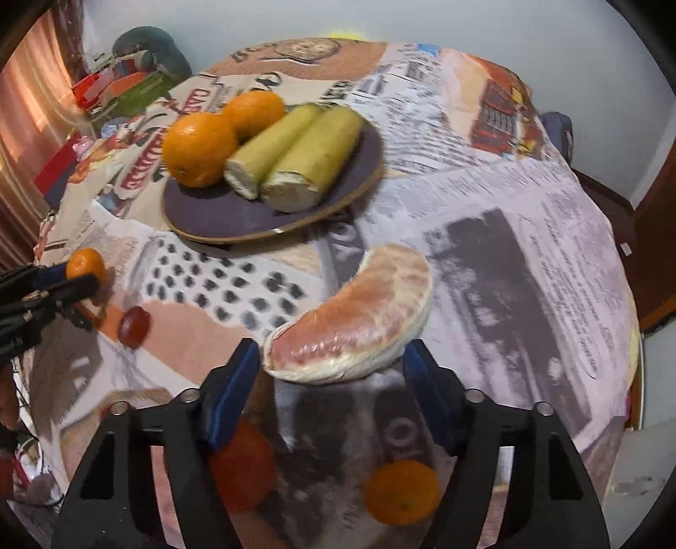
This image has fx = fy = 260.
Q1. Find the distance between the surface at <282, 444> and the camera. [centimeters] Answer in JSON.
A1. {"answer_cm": 10.8}

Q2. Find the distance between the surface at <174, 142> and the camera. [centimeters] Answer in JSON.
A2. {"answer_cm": 15.8}

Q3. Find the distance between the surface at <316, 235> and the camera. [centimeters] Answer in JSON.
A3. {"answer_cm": 16.5}

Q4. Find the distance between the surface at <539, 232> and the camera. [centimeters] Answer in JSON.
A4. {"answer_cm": 15.6}

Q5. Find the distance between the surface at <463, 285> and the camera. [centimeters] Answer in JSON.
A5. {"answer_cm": 14.5}

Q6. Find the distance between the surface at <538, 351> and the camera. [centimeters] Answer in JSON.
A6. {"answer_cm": 11.7}

